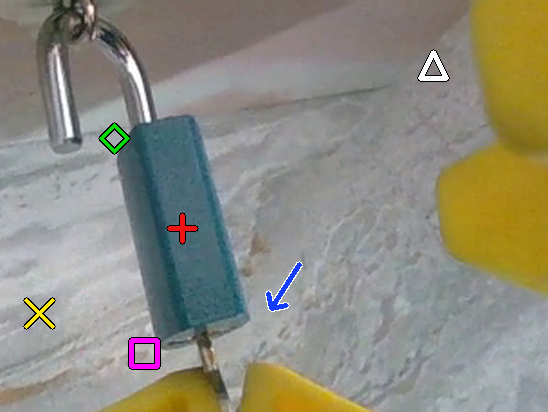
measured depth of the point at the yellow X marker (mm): 133
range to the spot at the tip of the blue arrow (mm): 157
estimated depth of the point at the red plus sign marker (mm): 79
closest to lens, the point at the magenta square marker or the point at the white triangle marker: point at the magenta square marker
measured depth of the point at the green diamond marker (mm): 156
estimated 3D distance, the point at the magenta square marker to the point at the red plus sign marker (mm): 67
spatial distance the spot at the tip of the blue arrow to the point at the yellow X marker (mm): 50
